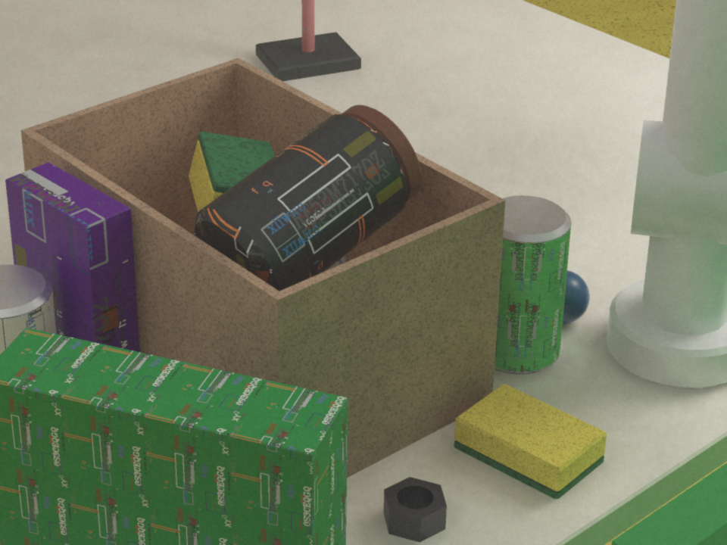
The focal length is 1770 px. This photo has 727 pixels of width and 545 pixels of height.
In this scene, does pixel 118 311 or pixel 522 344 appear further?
pixel 522 344

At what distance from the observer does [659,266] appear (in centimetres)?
130.3

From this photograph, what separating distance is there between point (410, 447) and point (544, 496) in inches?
4.12

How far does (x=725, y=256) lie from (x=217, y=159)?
1.236 feet

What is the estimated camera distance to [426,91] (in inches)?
68.76

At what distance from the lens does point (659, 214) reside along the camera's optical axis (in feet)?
4.137

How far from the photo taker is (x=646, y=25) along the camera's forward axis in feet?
11.122

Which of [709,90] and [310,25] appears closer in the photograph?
[709,90]

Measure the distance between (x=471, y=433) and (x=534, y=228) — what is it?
158 mm

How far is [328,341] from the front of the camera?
1149mm

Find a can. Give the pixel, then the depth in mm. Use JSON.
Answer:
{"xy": [531, 284], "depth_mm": 1287}

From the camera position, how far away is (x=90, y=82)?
1.752 metres

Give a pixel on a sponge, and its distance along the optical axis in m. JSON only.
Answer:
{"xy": [530, 440], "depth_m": 1.218}

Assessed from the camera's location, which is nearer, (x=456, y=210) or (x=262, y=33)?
(x=456, y=210)

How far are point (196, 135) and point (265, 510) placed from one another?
459 millimetres

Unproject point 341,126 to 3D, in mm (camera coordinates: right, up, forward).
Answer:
(-15, 98, 1195)

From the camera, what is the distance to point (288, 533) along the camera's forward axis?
102.2 cm

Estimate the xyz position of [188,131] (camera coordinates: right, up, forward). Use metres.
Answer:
(-0.138, 0.111, 1.391)

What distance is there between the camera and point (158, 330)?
4.046 feet
